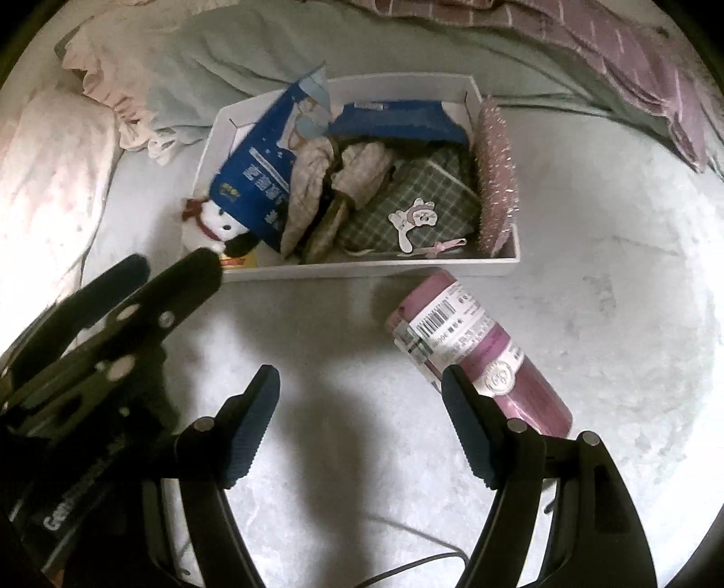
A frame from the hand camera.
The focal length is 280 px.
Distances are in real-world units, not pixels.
Please compute the straight-line distance between the point at column 462, row 470 and the point at column 395, row 401. Reply in plain English. The distance of the point at column 462, row 470 from the point at column 395, row 401 is about 7.1 cm.
When you look at this photo, can you tell me which of the two, the point at column 395, row 401 or the point at column 206, row 120, is positioned farther away from the camera that took it? Reply in plain English. Of the point at column 395, row 401 and the point at column 206, row 120, the one farther from the camera is the point at column 206, row 120.
Give the depth of the point at column 248, row 196 relative to the camera. Reply in plain English. Looking through the camera, the point at column 248, row 196 is about 15.7 cm away.
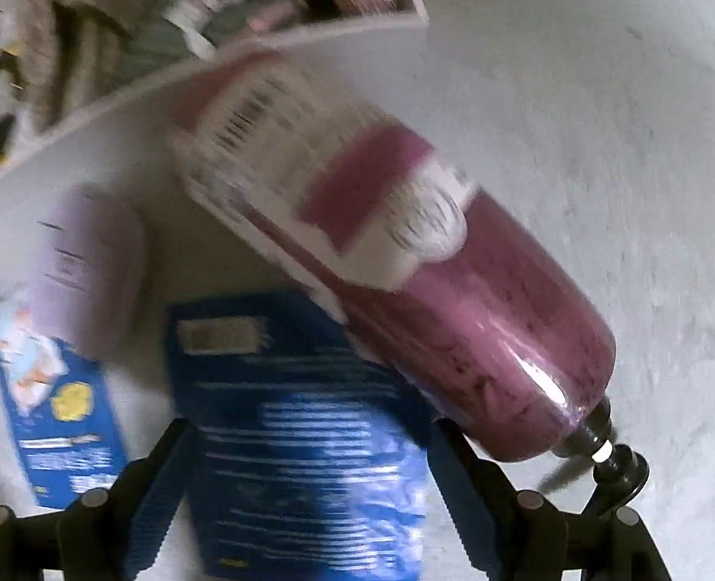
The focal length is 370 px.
Please compute the straight-line distance between the point at column 314, row 307 and the point at column 420, row 63. Reply in plain English. The distance of the point at column 314, row 307 from the point at column 420, row 63 is about 9.4 cm.
When you look at this photo, can you tell me which of the two, the point at column 420, row 63 or the point at column 294, row 71, is positioned farther away from the camera that took it? Reply in plain English. Of the point at column 420, row 63 and the point at column 294, row 71, the one farther from the camera is the point at column 420, row 63.
Give the depth of the point at column 3, row 236 relative to the camera. Reply in plain English. Looking through the camera, the point at column 3, row 236 is about 12.7 cm away.
